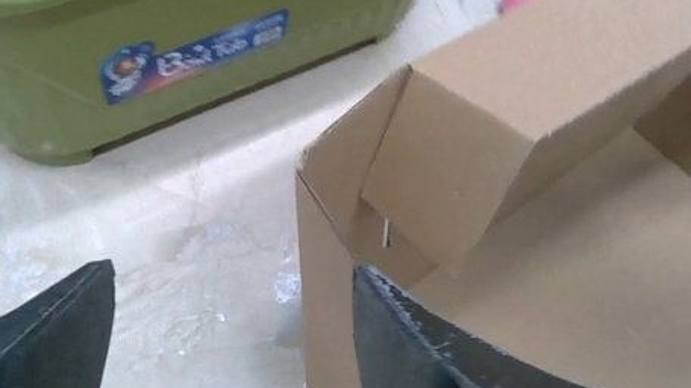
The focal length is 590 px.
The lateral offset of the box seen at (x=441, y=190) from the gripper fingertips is 7.5 cm to the right.
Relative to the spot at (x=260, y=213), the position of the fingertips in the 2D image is lower.
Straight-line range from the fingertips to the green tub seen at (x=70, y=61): 19.3 cm.
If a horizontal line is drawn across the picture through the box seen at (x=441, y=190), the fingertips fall below it.
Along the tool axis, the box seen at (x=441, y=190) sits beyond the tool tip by 6.5 cm.
